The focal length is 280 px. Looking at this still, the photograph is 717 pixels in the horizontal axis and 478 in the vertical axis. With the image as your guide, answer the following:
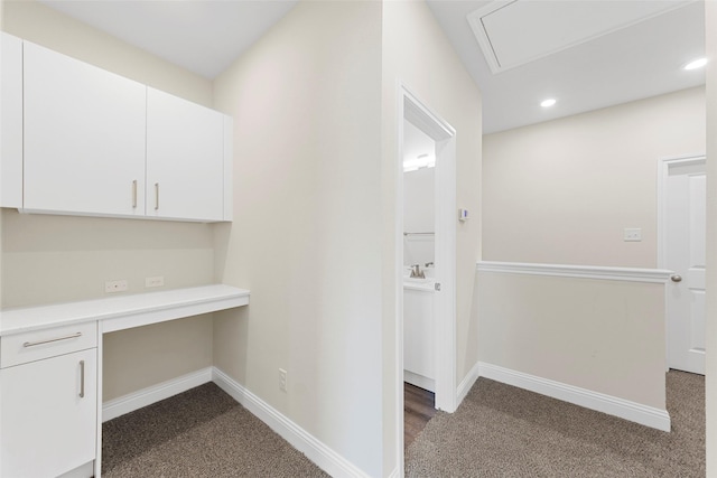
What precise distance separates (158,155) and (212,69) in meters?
0.94

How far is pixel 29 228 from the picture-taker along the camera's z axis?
164 cm

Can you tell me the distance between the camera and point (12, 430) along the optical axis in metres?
1.24

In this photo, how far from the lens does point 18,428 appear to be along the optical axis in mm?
1247

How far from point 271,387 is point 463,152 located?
2.23 meters

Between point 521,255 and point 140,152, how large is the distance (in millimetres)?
4009

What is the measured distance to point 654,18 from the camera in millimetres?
1778

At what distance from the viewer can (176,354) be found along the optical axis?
2.23 m

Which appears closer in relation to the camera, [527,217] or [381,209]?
[381,209]

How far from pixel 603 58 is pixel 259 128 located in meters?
2.68

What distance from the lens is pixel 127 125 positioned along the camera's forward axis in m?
1.77

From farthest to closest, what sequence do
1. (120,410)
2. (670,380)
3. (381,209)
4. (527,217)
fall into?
(527,217) → (670,380) → (120,410) → (381,209)

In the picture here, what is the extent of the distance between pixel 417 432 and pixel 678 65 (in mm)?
3459

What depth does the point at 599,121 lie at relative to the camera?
305 cm

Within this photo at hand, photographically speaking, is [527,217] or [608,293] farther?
[527,217]

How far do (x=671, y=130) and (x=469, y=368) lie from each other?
9.69 ft

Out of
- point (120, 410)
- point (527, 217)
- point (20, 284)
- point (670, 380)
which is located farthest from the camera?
point (527, 217)

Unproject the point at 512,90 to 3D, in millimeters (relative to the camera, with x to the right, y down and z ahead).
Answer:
(1460, -1412, 2664)

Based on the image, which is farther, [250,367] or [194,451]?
[250,367]

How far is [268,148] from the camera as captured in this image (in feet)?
6.23

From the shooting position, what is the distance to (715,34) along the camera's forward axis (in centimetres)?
86

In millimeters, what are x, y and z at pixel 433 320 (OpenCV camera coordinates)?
(596, 655, 2250)

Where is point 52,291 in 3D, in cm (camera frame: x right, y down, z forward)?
(-186, 32, 171)
